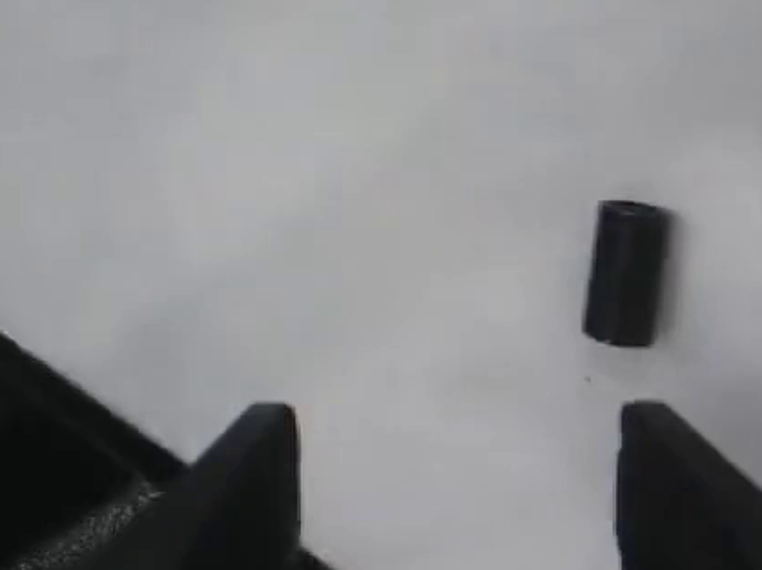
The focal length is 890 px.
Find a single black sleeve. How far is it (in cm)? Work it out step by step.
Location: (624, 272)
Opposite edges: (619, 347), (639, 202)
Size in the image = √((639 - 619)² + (347 - 202)²) = 146 px
Physical size ≈ 3.7 cm
Depth = focal length · physical size / size in the image = 890 · 3.7 / 146 = 22.6 cm
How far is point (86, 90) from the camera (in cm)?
26.5
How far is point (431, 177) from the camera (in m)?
0.24
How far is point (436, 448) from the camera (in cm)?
25.4
